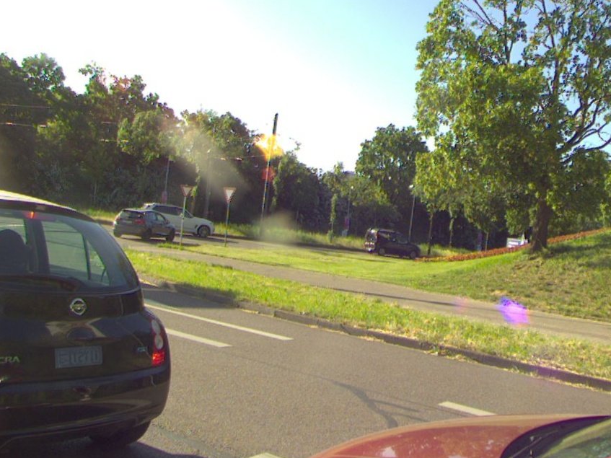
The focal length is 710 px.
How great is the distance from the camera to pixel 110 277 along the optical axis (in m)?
4.39

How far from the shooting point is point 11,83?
6829 centimetres

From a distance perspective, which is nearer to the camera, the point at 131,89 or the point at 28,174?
the point at 28,174

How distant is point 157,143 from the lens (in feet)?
191

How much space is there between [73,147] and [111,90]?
751 centimetres

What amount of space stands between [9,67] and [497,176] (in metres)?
65.6

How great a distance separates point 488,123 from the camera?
19304 mm

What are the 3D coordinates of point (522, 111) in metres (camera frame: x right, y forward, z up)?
(6.17, 19.81, 3.21)

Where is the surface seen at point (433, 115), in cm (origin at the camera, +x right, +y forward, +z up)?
(445, 2427, 376)

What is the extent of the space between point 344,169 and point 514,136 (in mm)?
32382

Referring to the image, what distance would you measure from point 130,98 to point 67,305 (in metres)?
80.0

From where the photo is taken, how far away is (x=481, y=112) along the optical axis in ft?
65.5

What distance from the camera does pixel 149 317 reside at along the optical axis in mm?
4559

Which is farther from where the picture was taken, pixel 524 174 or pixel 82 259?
pixel 524 174

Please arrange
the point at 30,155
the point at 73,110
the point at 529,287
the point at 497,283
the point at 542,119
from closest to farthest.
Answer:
the point at 529,287 < the point at 497,283 < the point at 542,119 < the point at 30,155 < the point at 73,110

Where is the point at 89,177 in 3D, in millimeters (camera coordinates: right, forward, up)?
(-21197, 72685, 4950)

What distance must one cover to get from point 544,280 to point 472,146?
174 inches

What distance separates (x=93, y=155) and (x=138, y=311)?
7534 centimetres

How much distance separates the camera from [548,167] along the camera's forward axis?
831 inches

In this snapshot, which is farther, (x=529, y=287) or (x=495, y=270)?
(x=495, y=270)

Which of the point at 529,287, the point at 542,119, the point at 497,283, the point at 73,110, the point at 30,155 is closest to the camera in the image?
the point at 529,287

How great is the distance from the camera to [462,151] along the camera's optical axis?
2012 cm

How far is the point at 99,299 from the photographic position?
414cm
